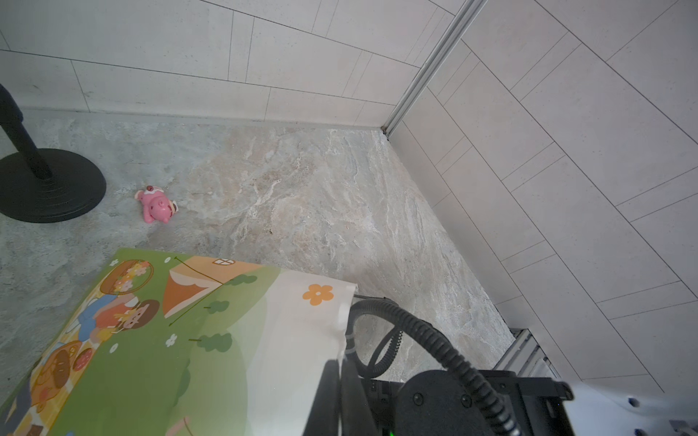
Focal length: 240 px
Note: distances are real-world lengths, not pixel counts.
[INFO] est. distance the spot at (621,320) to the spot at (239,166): 89.1cm.
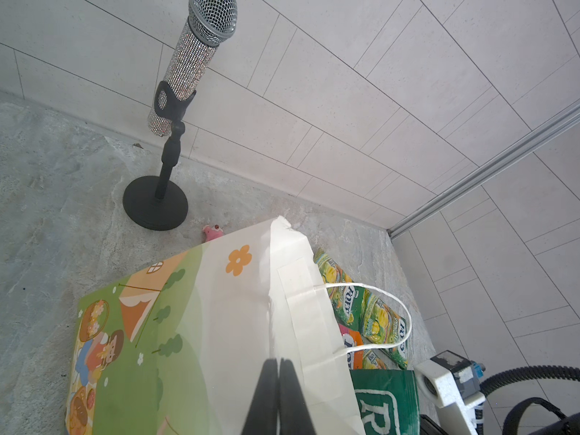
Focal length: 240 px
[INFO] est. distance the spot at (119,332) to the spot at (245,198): 43.6cm.
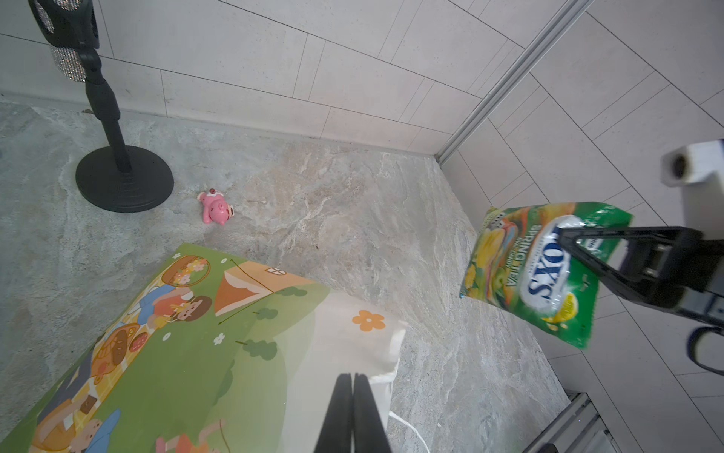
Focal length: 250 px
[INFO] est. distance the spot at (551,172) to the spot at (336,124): 55.9cm.
